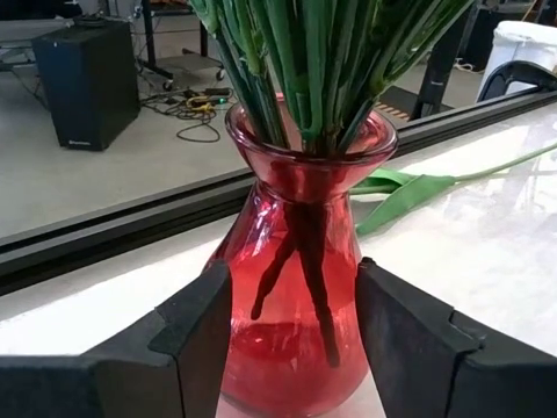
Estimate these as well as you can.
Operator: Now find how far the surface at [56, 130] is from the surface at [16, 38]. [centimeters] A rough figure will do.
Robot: 54 centimeters
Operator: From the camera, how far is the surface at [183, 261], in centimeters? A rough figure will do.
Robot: 20 centimeters
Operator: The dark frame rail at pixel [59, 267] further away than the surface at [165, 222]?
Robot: No
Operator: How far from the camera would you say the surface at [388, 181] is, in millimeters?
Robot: 255 millimeters
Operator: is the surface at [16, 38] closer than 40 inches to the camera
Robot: No
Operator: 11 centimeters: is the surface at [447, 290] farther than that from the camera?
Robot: Yes
